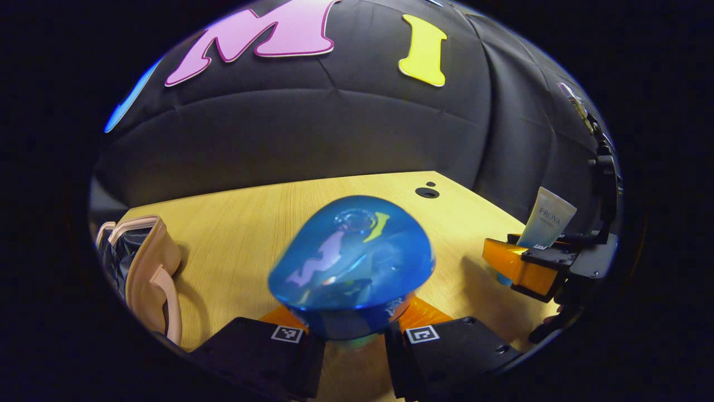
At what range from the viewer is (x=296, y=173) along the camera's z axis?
38.9 centimetres

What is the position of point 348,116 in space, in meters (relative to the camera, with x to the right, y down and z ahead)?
(-0.014, -0.203, 0.327)

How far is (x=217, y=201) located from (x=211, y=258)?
0.664 ft

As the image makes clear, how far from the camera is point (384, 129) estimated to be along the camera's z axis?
1.215 ft

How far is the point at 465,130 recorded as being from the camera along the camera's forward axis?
0.42 metres

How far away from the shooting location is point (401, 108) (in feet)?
1.12

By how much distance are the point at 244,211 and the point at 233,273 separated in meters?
0.16

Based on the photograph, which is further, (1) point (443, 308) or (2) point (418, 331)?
(1) point (443, 308)

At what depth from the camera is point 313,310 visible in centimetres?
6.8

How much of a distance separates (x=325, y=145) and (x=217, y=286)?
0.35 metres

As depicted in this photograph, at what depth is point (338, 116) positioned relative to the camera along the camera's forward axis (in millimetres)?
322

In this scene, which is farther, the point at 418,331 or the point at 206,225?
the point at 206,225

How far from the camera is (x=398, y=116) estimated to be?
35.5 centimetres

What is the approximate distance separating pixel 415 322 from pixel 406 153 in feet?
1.42

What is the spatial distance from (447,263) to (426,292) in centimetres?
5.8

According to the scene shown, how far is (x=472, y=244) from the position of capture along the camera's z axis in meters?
0.23

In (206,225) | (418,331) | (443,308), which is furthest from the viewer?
(206,225)

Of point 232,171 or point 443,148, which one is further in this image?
point 443,148

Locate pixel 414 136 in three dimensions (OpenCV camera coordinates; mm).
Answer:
(146, -193, 402)

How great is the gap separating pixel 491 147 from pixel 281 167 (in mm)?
656

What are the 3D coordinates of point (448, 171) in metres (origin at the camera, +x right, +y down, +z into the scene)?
(0.290, -0.116, 0.499)

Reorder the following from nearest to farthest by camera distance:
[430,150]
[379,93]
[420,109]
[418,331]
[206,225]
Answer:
1. [418,331]
2. [206,225]
3. [379,93]
4. [420,109]
5. [430,150]

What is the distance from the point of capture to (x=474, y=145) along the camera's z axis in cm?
46.2
